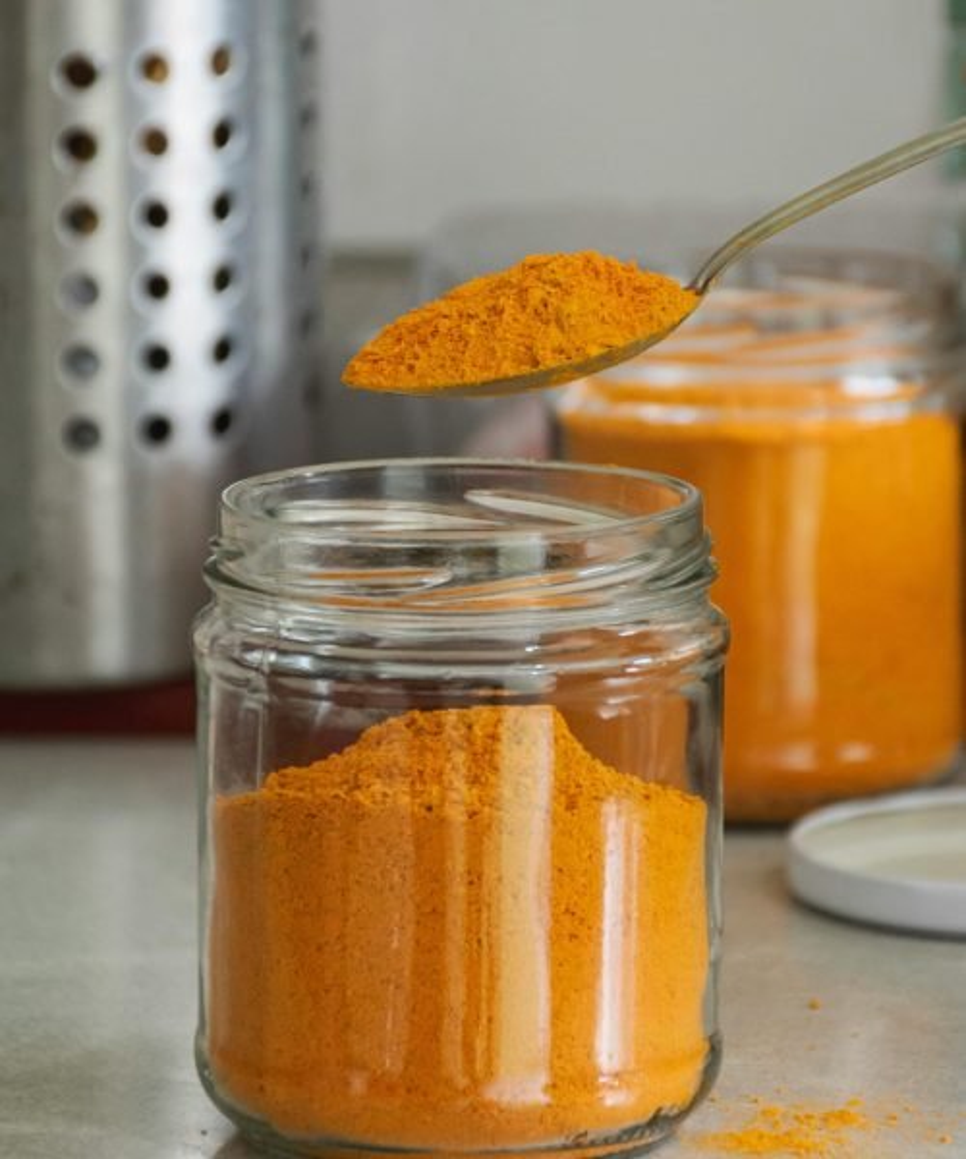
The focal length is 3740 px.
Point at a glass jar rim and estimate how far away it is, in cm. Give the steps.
Position in the image: (462, 539)
Edges: (215, 539), (706, 543)
Span in pixels = √((706 - 215)² + (543 - 539)²) = 491 px
Physical span ≈ 6.8 cm
Depth = focal length · physical span / span in pixels = 3740 · 6.8 / 491 = 51.8 cm
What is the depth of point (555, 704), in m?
0.515
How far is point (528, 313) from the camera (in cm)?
54.1
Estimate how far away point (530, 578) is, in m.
0.506
